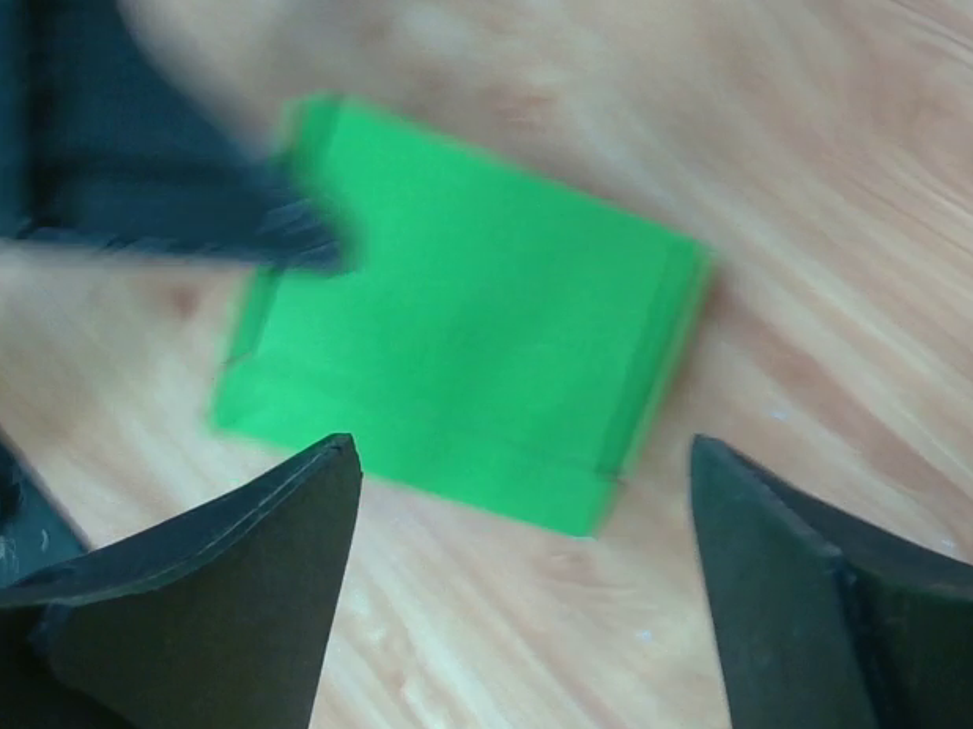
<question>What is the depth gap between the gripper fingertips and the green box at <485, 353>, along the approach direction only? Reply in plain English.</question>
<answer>Projected onto the approach axis, the distance from the fingertips to the green box at <485, 353> comes to 6.5 cm.</answer>
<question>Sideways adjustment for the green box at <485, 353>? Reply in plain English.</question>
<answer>Relative to the jaws, the side-to-side position of the green box at <485, 353> is 0.6 cm to the left.</answer>
